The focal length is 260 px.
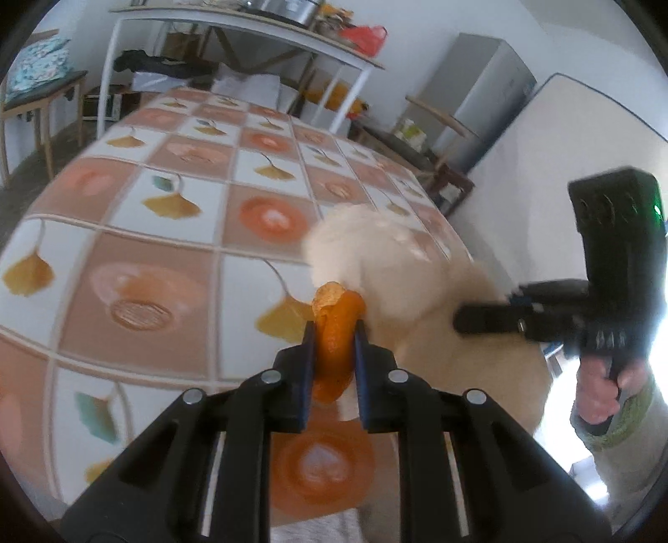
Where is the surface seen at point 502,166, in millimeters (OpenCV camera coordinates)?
(1273, -766, 1551)

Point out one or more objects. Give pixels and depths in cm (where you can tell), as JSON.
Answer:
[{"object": "table", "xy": [166, 201], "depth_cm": 17.6}, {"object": "napkin", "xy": [376, 258]}, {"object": "grey fridge", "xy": [485, 97], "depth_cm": 142.4}]

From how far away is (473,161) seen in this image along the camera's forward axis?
1.810m

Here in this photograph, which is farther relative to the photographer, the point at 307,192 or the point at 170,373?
the point at 307,192

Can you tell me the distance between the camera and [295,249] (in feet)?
0.692

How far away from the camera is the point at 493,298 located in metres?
0.133

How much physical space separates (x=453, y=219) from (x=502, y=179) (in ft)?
1.737

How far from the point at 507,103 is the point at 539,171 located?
722 millimetres

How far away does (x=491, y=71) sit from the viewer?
49.06 inches

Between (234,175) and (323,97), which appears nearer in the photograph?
(234,175)

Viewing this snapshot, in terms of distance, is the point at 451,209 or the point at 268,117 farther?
the point at 451,209

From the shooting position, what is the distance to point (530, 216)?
1.307 m

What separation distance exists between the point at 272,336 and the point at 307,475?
0.084 m

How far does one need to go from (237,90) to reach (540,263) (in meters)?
2.000

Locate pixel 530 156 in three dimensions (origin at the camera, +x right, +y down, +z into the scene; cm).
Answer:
(140.6, -79.2, 133.4)

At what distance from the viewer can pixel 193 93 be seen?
0.406 metres

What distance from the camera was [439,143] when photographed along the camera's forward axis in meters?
1.727

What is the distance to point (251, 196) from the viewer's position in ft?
0.771
